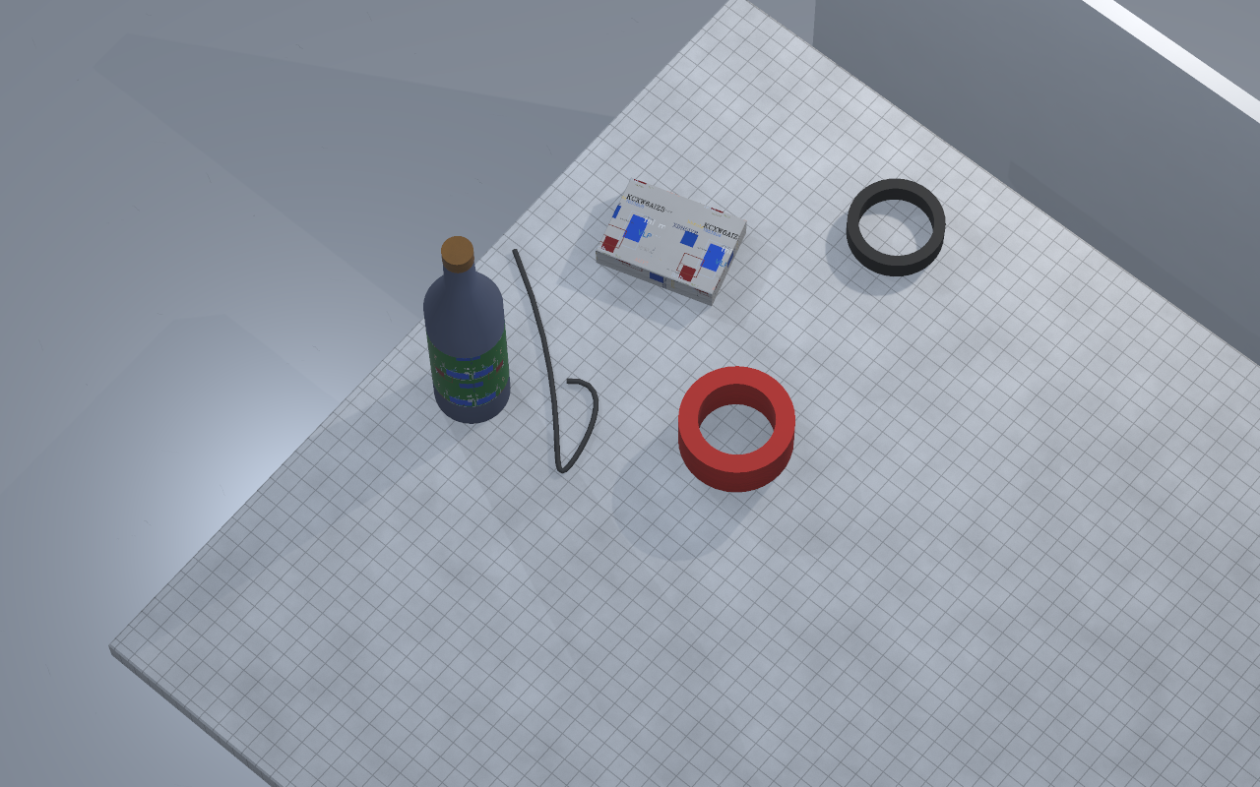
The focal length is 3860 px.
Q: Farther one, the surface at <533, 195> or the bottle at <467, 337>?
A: The surface at <533, 195>.
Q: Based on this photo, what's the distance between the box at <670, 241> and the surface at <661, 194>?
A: 0.05 meters.
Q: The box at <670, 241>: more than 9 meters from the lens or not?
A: No.
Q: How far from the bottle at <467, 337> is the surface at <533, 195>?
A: 0.99 meters.
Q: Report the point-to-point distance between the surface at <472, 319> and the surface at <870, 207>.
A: 0.50 meters.
